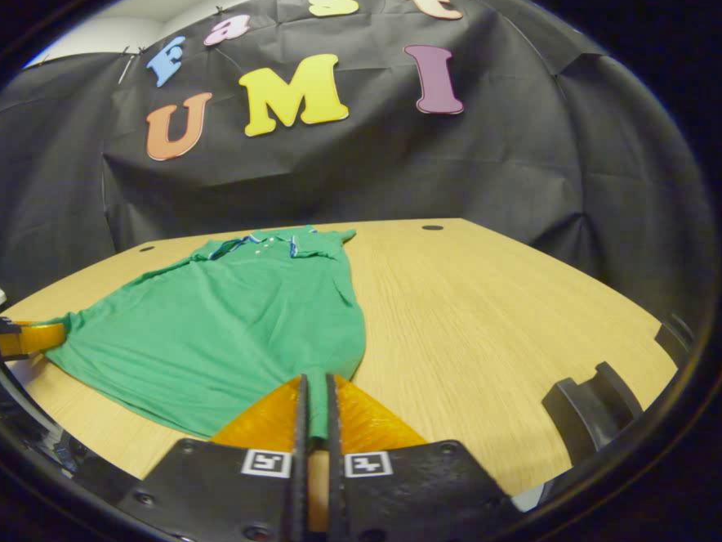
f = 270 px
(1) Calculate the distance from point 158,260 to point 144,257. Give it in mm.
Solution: 111
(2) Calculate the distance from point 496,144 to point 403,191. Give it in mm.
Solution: 360
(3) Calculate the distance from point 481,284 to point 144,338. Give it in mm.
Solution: 419
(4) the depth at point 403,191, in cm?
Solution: 75
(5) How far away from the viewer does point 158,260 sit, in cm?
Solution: 50
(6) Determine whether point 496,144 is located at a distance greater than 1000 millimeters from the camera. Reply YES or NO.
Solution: NO
